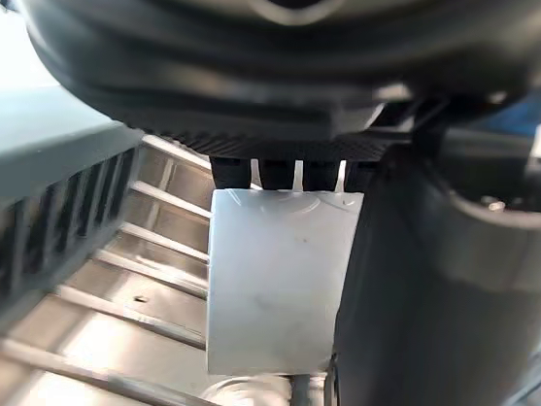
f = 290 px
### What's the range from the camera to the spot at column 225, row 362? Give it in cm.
Around 9.2 cm.

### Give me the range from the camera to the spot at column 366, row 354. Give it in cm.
Around 5.9 cm.

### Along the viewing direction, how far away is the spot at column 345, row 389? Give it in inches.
Around 2.7 in.

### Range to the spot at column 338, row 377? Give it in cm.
Around 7.3 cm.

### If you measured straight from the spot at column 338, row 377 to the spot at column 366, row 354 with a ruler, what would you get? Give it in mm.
Around 19 mm.

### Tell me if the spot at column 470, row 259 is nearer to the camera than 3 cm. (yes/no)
No.

